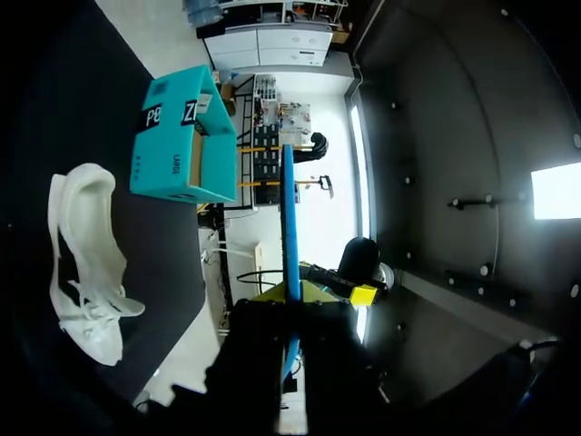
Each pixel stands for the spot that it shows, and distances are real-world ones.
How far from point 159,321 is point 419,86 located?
3939 mm

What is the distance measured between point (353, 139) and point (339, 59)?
1.67 m

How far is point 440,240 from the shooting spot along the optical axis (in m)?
2.28

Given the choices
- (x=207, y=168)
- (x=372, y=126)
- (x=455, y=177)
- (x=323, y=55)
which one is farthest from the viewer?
(x=372, y=126)

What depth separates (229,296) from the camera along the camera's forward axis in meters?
3.14

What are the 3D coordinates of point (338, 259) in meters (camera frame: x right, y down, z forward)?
(0.776, 0.815, 3.287)

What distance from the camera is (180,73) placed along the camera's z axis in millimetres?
288

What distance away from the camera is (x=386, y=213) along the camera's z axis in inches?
123.63

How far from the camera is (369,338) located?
3058 mm

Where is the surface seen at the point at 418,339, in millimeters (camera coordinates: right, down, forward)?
(2271, 2314, 2392)

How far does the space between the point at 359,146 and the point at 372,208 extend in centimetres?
108.4

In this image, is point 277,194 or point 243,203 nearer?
point 277,194

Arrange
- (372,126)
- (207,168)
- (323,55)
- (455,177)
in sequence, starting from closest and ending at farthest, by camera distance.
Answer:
(207,168) < (455,177) < (323,55) < (372,126)

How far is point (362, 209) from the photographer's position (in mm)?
3067

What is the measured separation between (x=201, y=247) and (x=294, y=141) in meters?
2.26

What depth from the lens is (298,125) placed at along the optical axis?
10.745ft

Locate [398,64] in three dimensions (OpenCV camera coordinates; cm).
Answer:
(203.7, -290.1, 245.4)

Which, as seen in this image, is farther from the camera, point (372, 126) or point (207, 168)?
point (372, 126)

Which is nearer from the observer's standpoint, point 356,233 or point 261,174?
point 261,174

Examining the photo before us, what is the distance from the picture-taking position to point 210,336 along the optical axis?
2057 millimetres

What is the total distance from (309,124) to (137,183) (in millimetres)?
3471

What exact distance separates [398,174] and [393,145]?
56.7cm

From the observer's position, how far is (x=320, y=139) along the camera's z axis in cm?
246.0
